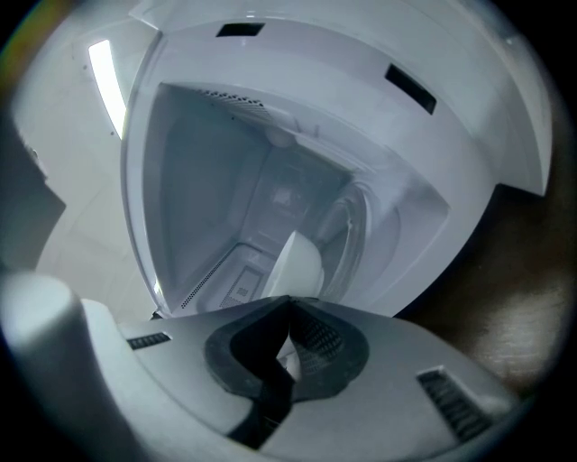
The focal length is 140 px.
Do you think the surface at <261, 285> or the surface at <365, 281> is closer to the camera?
surface at <365, 281>
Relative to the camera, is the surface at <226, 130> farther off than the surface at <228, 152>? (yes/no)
no
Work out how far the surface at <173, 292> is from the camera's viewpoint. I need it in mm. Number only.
146
